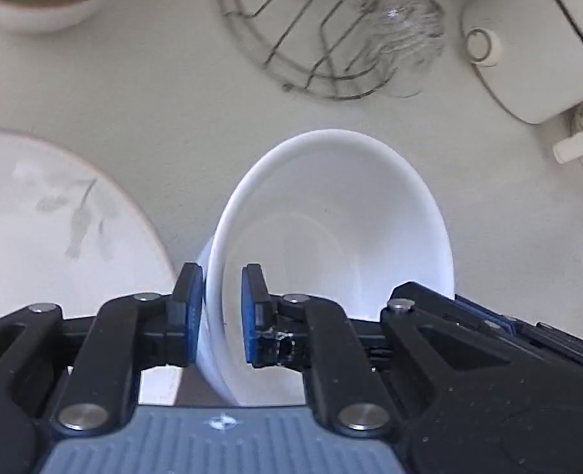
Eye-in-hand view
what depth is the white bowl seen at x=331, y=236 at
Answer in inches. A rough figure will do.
8
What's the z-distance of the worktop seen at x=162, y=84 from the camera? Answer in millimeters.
299
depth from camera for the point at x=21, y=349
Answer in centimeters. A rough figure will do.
7
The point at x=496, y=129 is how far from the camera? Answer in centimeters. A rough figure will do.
47
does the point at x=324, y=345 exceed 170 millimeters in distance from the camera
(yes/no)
No.
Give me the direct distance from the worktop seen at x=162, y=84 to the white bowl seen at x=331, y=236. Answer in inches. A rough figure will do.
7
